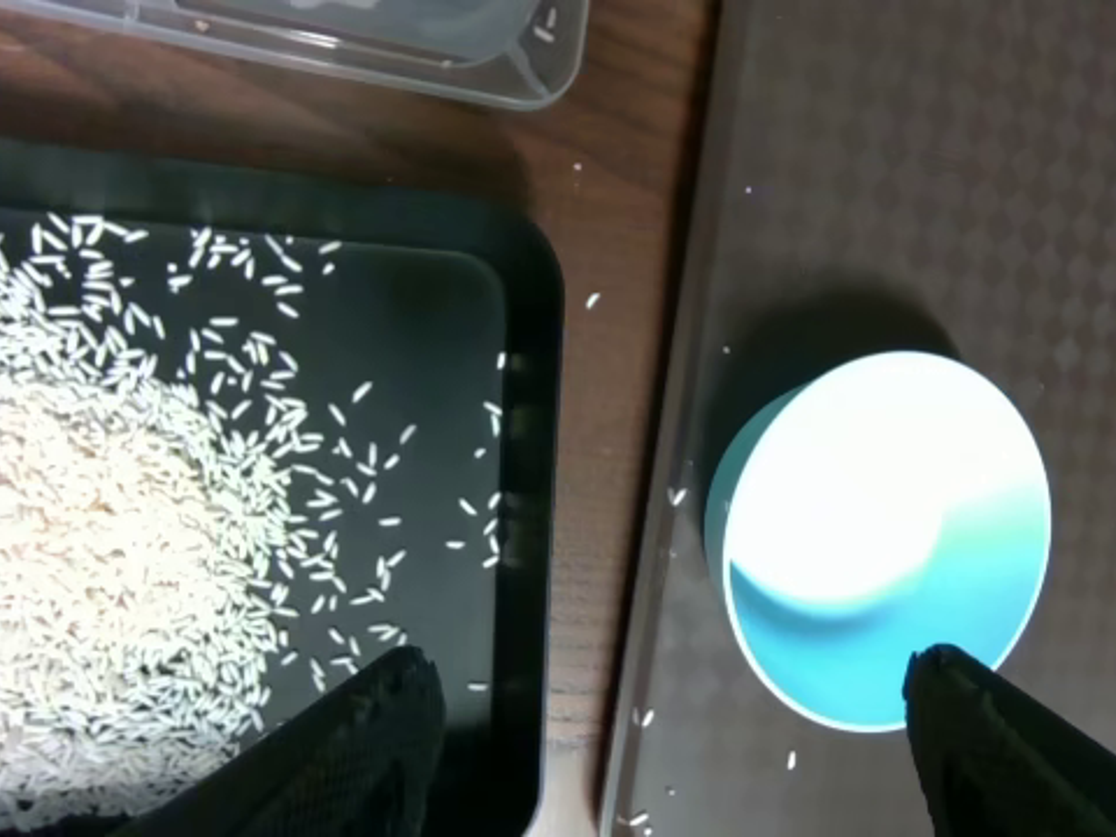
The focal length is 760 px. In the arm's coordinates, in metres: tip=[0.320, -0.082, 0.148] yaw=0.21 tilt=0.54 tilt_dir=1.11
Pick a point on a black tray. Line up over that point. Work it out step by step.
Black tray: at (442, 291)
Going straight down, the gripper lands at: (496, 504)
Gap right in the image ≈ -0.017 m
Gap up in the image ≈ 0.066 m
Image right, in the arm's axes = (cos(yaw), sin(yaw)) = (cos(0.21), sin(0.21)) = (0.978, 0.208)
Image up, in the arm's axes = (-sin(yaw), cos(yaw)) = (-0.208, 0.978)
Move = gap right × image right + gap up × image up = -0.017 × (0.978, 0.208) + 0.066 × (-0.208, 0.978) = (-0.030, 0.061) m
Target = tip + move = (0.320, -0.082) + (-0.030, 0.061) = (0.290, -0.021) m
Distance to move = √((-0.030)² + 0.061²) = 0.068 m
Lined up to begin with (within 0.02 m)? 0.068 ≥ 0.02, so no
